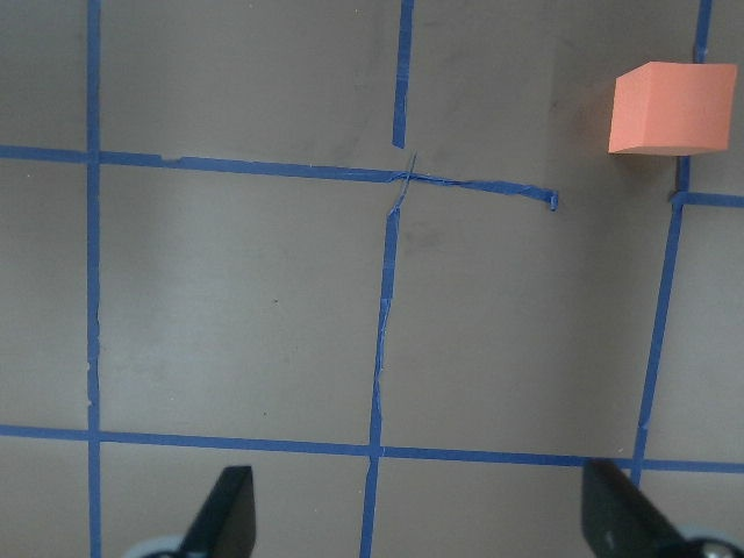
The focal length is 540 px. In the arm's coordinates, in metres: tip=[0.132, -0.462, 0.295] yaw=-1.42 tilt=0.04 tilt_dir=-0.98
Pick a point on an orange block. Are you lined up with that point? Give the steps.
Orange block: pixel (672, 107)
Where the gripper would land: (380, 318)
Offset right in the picture ≈ 0.208 m
Offset up in the picture ≈ 0.155 m
Picture right, in the arm's axes = (cos(yaw), sin(yaw)) = (cos(-1.42), sin(-1.42)) = (0.150, -0.989)
Picture up, in the arm's axes = (-sin(yaw), cos(yaw)) = (0.989, 0.150)
Move = offset right * picture right + offset up * picture up = 0.208 * (0.150, -0.989) + 0.155 * (0.989, 0.150) = (0.184, -0.182) m
Goal = tip + move = (0.132, -0.462) + (0.184, -0.182) = (0.316, -0.644) m
Length of the move = sqrt(0.184^2 + (-0.182)^2) = 0.259 m
Lined up (within 0.02 m)? 0.259 >= 0.02, so no
